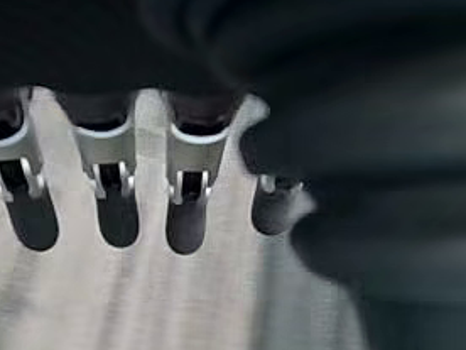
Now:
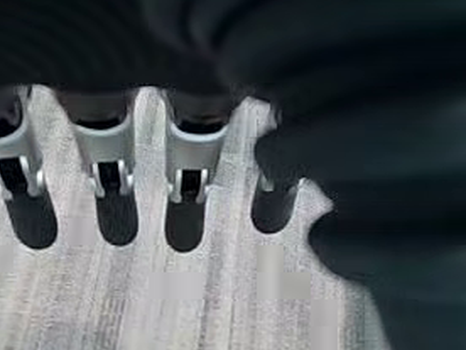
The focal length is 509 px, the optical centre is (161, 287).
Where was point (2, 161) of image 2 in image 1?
on the gripper
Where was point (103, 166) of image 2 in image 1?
on the gripper
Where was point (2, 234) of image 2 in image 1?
out of view
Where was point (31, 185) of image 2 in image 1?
on the gripper
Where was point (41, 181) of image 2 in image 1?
on the gripper
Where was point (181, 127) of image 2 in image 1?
on the gripper
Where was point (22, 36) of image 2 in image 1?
on the gripper
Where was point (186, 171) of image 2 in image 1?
on the gripper
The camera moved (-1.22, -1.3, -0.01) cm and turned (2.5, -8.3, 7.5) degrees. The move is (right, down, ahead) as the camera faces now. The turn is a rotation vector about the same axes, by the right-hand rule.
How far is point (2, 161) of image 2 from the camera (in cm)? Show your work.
Same point in image 1: it moves with the camera, so can't triangulate
Depth ≈ 13.4 cm
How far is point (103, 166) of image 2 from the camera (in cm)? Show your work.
Same point in image 1: it moves with the camera, so can't triangulate
Depth ≈ 16.2 cm
